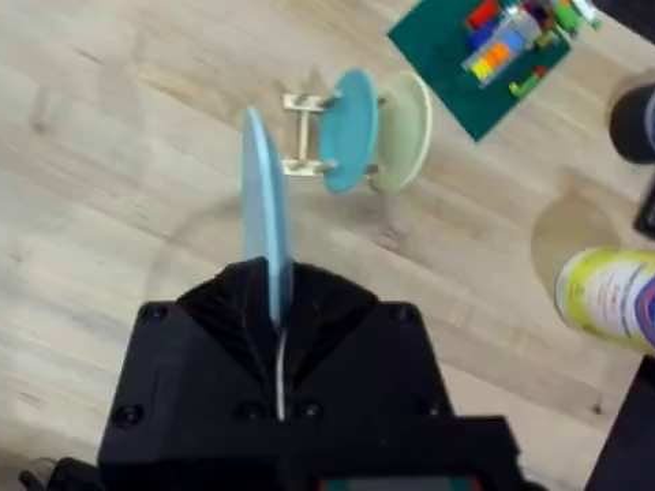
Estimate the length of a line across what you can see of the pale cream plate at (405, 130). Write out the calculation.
Real size ~ 10.9 cm
Edge pixels: (397, 192), (409, 73)
Apparent size = sqrt((409 - 397)**2 + (192 - 73)**2) = 120 px
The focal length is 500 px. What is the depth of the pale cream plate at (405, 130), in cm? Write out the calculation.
Distance = focal length * real size / apparent size = 500 * 10.9 / 120 = 45.4 cm
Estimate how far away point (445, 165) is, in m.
0.56
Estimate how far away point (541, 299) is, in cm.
59.1
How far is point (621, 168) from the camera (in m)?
0.60
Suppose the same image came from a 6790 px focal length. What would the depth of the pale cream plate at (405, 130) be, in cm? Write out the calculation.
Distance = focal length * real size / apparent size = 6790 * 10.9 / 120 = 616.8 cm
